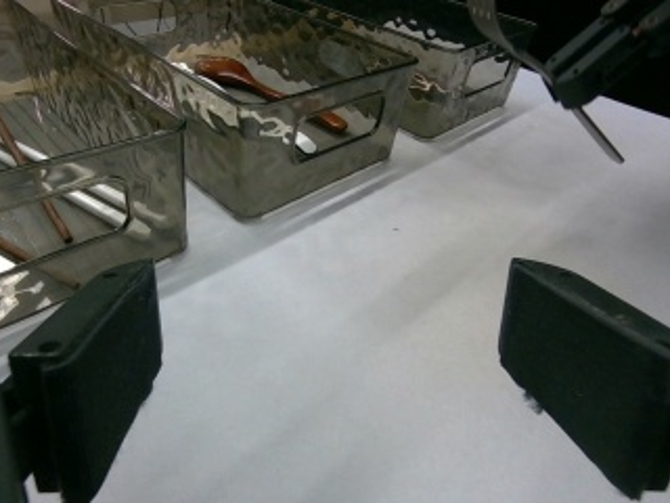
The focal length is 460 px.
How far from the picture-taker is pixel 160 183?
21.1 cm

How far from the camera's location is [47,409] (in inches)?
2.36

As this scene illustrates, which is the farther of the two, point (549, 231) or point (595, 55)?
point (549, 231)

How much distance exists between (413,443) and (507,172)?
0.257 meters

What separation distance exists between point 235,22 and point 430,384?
0.391 meters

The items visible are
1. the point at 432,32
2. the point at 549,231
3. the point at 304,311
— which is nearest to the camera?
the point at 304,311

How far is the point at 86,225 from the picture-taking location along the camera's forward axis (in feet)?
0.822

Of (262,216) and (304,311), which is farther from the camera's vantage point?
(262,216)

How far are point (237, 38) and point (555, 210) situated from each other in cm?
33.1

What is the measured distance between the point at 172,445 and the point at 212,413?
0.064 feet

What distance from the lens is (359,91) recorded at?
0.928ft

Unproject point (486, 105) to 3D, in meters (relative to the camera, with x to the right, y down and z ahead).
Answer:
(0.143, -0.138, 0.445)

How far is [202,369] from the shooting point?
19.7 cm

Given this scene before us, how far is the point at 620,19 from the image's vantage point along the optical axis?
259 millimetres

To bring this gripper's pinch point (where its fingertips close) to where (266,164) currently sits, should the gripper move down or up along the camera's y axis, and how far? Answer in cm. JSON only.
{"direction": "up", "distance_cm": 5.8}

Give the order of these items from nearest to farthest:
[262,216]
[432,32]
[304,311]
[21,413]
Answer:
[21,413] → [304,311] → [262,216] → [432,32]

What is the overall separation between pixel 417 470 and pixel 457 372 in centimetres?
5.5

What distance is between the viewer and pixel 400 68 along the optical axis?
302 mm

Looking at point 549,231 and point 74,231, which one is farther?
point 549,231

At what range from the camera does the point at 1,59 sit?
0.337 m

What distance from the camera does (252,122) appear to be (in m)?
0.234

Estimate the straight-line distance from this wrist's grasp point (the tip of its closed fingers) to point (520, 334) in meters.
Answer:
0.043

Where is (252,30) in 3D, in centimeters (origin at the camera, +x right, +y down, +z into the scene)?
(-7.9, -20.9, 42.4)

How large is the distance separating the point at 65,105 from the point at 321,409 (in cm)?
28.5

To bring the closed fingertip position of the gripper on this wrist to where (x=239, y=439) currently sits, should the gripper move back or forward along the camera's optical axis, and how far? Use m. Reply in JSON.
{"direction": "forward", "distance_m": 0.063}

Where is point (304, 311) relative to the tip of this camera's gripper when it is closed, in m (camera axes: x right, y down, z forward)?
(-0.015, 0.023, 0.119)

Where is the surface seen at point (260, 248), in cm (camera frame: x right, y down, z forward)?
(-4.4, -0.2, 26.4)
